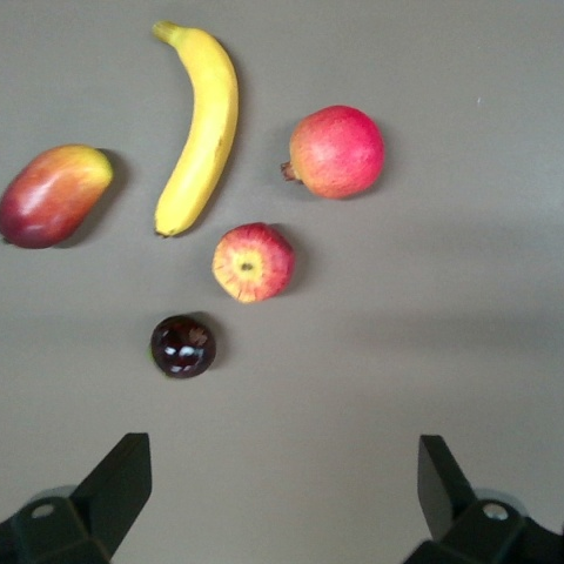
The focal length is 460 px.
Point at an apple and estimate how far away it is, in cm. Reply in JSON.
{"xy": [253, 262], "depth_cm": 38.0}
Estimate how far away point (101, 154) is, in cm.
41.3
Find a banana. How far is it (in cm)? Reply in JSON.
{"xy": [197, 125], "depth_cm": 39.1}
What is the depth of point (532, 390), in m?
0.44
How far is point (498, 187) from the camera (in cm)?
41.4
